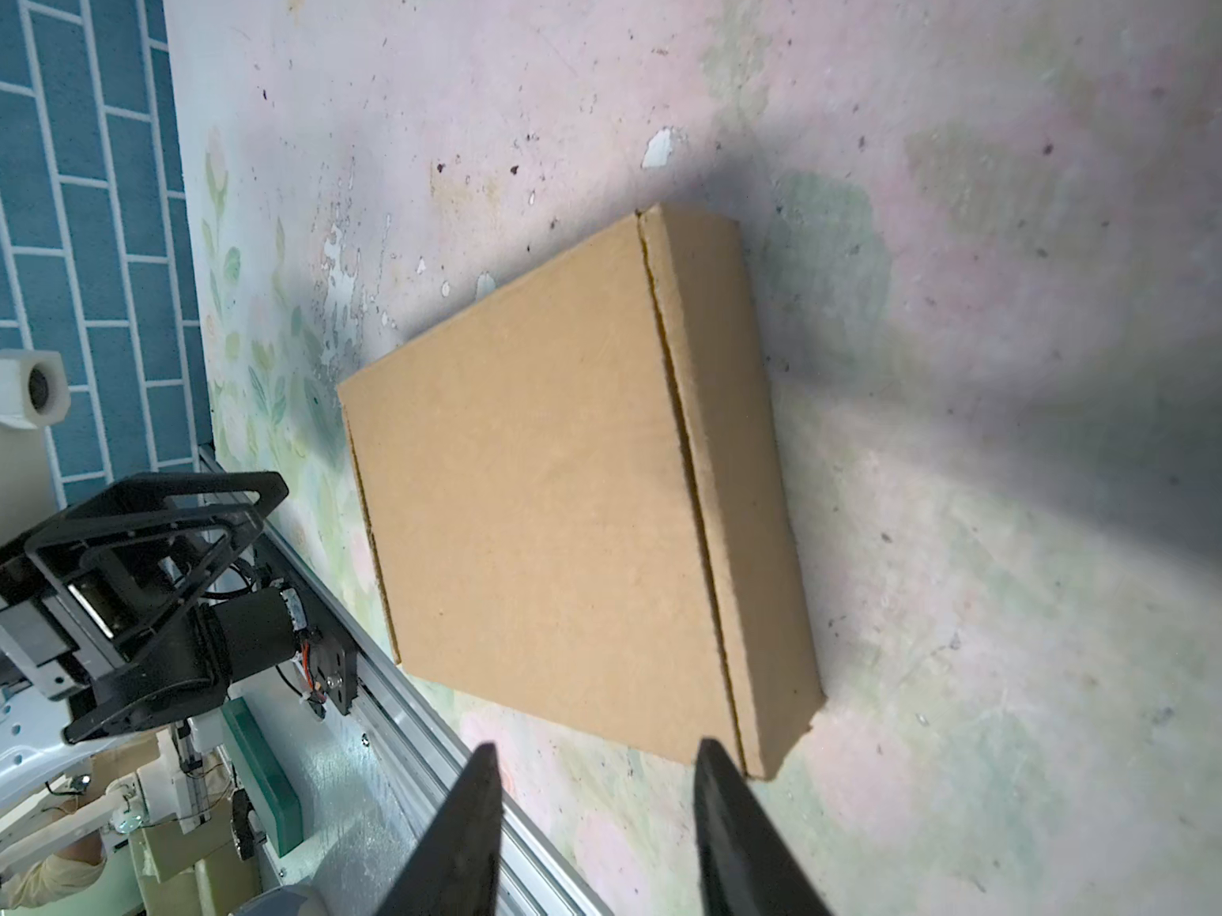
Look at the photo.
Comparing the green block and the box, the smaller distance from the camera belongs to the box.
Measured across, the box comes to 13.6 cm.
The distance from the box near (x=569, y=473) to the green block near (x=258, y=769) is 69.3 cm.
